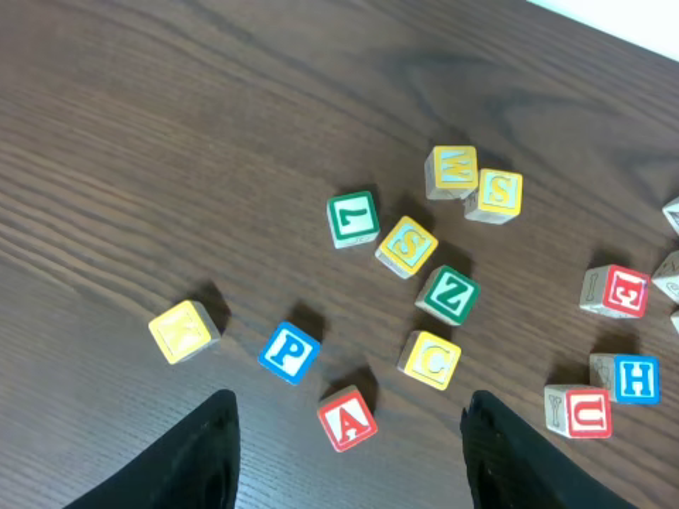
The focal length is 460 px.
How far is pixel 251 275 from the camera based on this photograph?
1.085 feet

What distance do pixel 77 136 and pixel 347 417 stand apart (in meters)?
0.281

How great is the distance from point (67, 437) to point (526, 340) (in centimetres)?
32.5

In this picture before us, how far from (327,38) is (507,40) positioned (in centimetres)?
14.6

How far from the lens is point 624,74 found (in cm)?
36.8

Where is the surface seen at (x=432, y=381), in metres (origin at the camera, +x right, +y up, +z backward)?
(0.060, -0.081, -0.294)

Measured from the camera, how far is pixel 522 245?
0.342 m

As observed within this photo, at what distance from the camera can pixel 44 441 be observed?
0.308m

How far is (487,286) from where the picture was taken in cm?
33.6

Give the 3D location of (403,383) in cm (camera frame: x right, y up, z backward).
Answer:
(4.5, -9.1, -32.2)

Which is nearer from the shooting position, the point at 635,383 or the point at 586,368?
the point at 635,383

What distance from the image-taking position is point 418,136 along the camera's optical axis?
35.3 cm

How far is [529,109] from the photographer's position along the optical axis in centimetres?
36.0

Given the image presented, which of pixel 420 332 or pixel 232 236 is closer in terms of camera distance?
pixel 420 332

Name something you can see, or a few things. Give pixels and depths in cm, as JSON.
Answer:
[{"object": "bench", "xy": [64, 168], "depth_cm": 33.8}]

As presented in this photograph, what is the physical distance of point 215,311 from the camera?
0.326 meters

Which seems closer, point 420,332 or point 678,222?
point 420,332

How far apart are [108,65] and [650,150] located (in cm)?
42.9
